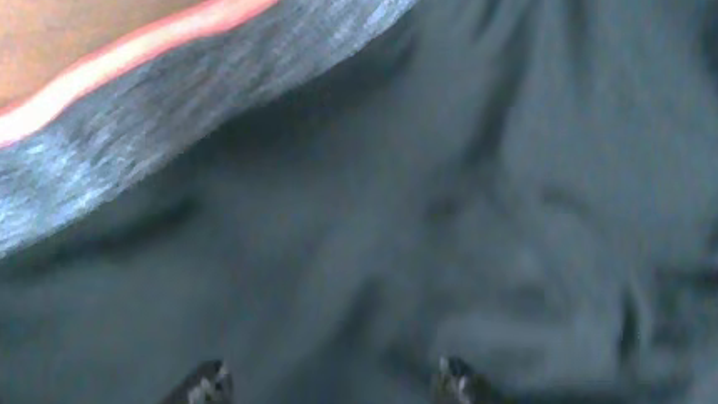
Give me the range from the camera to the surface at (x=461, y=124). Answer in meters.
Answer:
Approx. 0.224 m.
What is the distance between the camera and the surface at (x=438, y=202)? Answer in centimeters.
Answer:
Approx. 22.0 cm.
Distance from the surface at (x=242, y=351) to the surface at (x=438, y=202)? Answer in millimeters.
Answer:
Approx. 96 mm.
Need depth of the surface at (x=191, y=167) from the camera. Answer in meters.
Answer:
Approx. 0.207 m.
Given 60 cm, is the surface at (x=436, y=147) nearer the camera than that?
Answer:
Yes.
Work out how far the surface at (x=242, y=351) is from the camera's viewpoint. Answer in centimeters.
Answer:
Approx. 20.5 cm.
